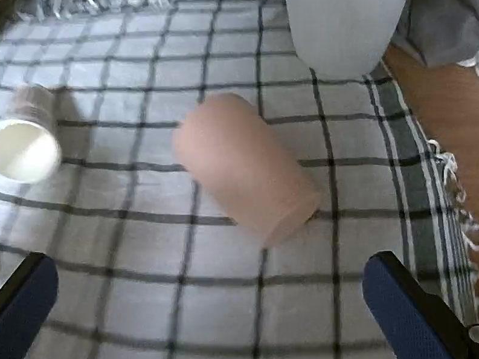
- If someone named the wrong side of the pink cup at (226, 145) for the white paper cup at (21, 145) from the camera's view, which side would a correction say: left or right?
- left
- Where should a robot be, left or right of the white paper cup at (21, 145), to pull it away from the side edge of the picture it's nearest?
- right
